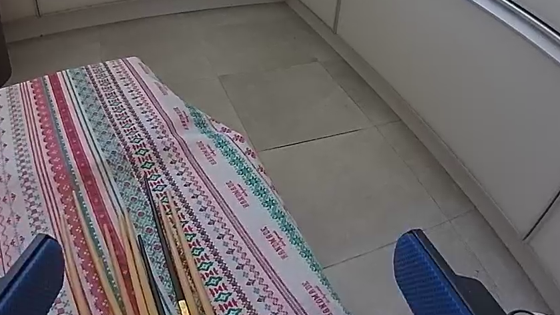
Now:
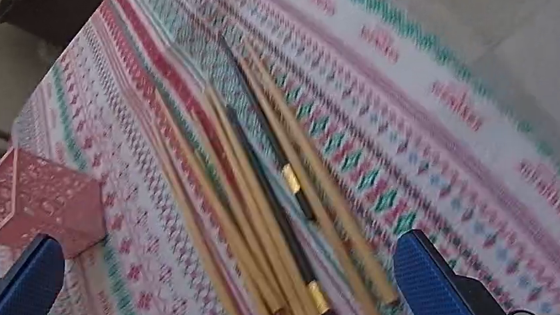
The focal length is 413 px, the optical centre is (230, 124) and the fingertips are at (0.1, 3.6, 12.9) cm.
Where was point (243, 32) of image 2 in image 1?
[167, 185]
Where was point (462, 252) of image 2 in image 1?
out of view
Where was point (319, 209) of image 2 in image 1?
out of view
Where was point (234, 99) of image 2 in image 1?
[145, 233]
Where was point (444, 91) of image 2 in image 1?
[311, 289]
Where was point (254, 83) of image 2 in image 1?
[167, 229]
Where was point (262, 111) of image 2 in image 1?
[170, 253]
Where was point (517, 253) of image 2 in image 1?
out of view
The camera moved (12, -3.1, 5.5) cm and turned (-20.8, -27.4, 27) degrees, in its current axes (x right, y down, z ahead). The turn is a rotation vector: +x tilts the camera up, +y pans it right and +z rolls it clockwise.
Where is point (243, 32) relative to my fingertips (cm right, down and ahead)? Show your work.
In image 1: (167, 185)
Lens distortion: small
Without the rotation = (167, 185) rotated by (20.8, 27.4, -27) degrees = (365, 9)
Parallax in x = 365 - 243 = 122 px
Pixels from centre = 365 - 230 = 135 px
Depth = (focal length * move right - pixels from centre * move ahead) / parallax = (413 * 12 - 135 * 5.5) / 122 = (4956 - 742.5) / 122 = 4213.5 / 122 = 34.5 cm
Right of the camera = (x - centre x) * depth / focal length = (243 - 230) * 34.5 / 413 = 1.1 cm
Down from the camera = (y - centre y) * depth / focal length = (32 - 124) * 34.5 / 413 = -7.7 cm
Offset = (right, down, depth) - fingertips = (1.1, -7.7, 34.5) - (0.1, 3.6, 12.9) = (1.0, -11.3, 21.6) cm
Between the fingers? no
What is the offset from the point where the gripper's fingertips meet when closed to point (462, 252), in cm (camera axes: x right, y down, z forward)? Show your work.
In image 1: out of view, so can't triangulate
Estimated depth ≈ 17.7 cm
Right of the camera ≈ 11.8 cm
Down from the camera ≈ 6.5 cm
Offset = (right, down, depth) - fingertips = (11.8, 6.5, 17.7) - (0.1, 3.6, 12.9) = (11.7, 2.9, 4.8) cm
Between the fingers? no
